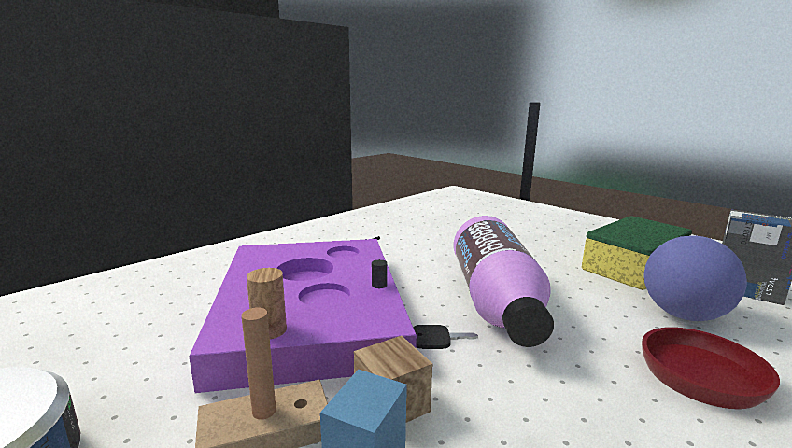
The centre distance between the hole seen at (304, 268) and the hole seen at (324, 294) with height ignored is 2.1 inches.
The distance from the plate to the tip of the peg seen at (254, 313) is 2.3 inches.
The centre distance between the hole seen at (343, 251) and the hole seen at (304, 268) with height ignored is 1.9 inches.
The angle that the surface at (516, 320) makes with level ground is 89 deg.
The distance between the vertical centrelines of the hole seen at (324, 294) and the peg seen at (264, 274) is 2.3 inches.
